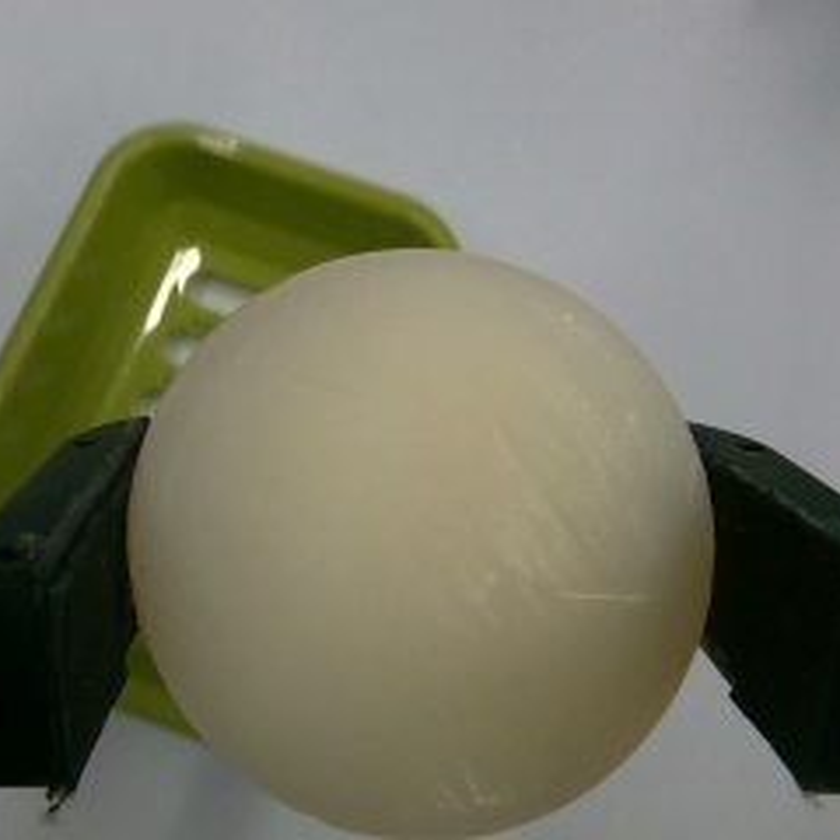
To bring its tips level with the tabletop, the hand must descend 0.09 meters.
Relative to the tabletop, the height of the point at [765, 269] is 0.00 meters.
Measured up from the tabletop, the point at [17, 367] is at 0.04 meters.
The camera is 0.20 meters above the tabletop.
